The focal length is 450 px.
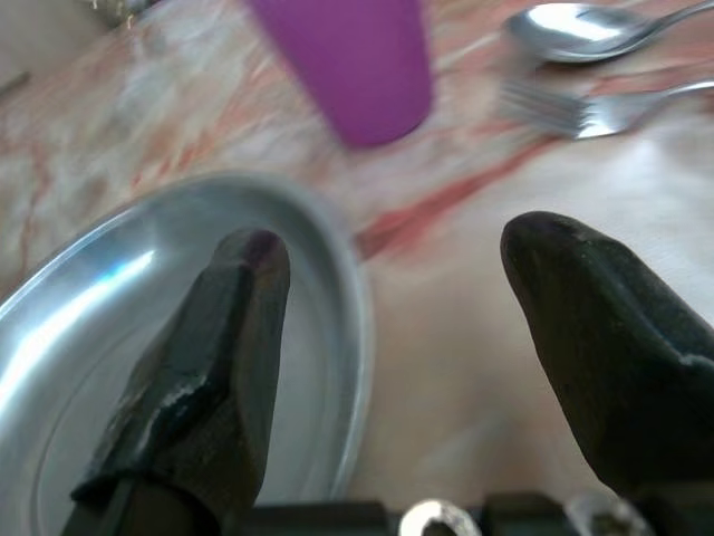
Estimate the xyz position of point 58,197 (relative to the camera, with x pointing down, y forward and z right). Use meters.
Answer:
(-0.057, 0.390, -0.257)

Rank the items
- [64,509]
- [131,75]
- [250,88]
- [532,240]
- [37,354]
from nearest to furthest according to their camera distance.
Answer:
[532,240]
[64,509]
[37,354]
[250,88]
[131,75]

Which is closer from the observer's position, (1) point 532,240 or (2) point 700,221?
(1) point 532,240

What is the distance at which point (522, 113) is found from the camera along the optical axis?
0.618 feet

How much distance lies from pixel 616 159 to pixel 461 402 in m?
0.100

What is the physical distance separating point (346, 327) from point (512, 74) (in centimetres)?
14.6

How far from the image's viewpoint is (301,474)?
0.124m

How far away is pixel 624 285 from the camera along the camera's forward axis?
65 millimetres

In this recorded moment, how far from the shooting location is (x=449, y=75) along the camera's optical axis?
0.236 metres

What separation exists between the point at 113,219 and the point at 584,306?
20.8 cm

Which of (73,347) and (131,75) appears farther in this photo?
(131,75)

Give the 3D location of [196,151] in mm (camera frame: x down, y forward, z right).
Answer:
(-79, 321, -113)

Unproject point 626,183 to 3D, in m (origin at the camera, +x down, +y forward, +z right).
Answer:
(-0.026, 0.145, 0.088)

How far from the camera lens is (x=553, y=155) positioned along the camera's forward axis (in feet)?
0.545

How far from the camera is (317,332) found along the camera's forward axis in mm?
155

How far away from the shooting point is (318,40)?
16.8 cm

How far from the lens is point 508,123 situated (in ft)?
0.619

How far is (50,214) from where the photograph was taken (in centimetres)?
36.9

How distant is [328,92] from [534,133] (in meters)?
0.086

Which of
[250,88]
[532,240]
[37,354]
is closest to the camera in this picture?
[532,240]

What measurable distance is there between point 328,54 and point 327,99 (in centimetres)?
2.4
